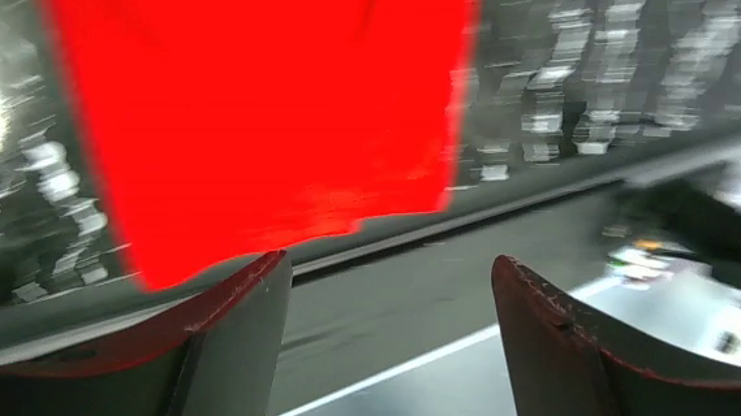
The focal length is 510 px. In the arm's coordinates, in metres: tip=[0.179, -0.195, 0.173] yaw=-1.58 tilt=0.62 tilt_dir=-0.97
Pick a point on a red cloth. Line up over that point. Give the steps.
Red cloth: at (263, 44)
Going straight down, the gripper lands at: (245, 106)
Offset right in the picture ≈ 0.012 m
Offset up in the picture ≈ 0.031 m
Picture right, in the arm's axes = (cos(yaw), sin(yaw)) = (cos(-1.58), sin(-1.58)) = (-0.009, -1.000)
Picture up, in the arm's axes = (-sin(yaw), cos(yaw)) = (1.000, -0.009)
Move = offset right × picture right + offset up × picture up = 0.012 × (-0.009, -1.000) + 0.031 × (1.000, -0.009) = (0.031, -0.012) m
Target = tip + move = (0.179, -0.195) + (0.031, -0.012) = (0.210, -0.207) m
Distance to move = √(0.031² + (-0.012)²) = 0.033 m
Lined up before the move (within 0.02 m)? 0.033 ≥ 0.02, so no
